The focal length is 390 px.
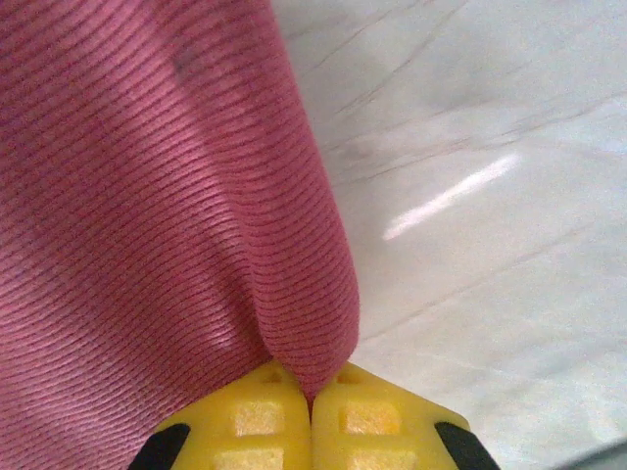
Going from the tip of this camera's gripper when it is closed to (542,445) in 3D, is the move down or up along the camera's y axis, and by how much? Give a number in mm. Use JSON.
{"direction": "down", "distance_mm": 41}

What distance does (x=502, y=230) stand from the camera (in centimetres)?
10.3

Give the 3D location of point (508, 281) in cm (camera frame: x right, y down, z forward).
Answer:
(5.8, 1.3, 11.0)

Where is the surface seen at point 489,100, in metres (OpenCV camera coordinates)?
(0.043, -0.032, 0.090)

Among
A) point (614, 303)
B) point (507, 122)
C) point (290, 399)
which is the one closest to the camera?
point (290, 399)

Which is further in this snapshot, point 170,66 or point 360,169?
point 360,169

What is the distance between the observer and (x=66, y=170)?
8.4cm

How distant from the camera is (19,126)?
80 mm

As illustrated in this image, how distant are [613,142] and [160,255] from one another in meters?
0.116

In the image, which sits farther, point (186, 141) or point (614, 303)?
point (614, 303)

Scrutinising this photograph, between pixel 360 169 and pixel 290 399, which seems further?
pixel 360 169

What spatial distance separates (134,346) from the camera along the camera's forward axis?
0.333ft

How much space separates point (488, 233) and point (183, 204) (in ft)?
0.259

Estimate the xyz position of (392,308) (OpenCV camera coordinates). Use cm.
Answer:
(2.5, 2.1, 11.2)

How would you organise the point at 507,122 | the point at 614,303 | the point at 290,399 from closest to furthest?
1. the point at 290,399
2. the point at 507,122
3. the point at 614,303

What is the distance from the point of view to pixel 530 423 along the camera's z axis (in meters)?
0.133

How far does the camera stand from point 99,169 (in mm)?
85

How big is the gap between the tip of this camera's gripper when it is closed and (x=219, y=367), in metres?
0.029

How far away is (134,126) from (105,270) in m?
0.036

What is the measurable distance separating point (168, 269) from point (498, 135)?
8.7 cm

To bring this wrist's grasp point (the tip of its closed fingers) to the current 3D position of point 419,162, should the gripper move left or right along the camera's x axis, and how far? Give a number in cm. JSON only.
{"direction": "right", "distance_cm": 2.7}

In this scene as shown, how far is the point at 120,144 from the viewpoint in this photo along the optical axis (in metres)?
0.083

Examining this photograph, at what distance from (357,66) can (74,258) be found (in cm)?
8.0

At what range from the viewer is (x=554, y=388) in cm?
12.7

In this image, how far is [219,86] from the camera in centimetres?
7.4

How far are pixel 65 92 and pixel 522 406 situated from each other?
0.160 metres

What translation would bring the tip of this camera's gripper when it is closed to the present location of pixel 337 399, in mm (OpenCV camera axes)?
(5, -5, -21)
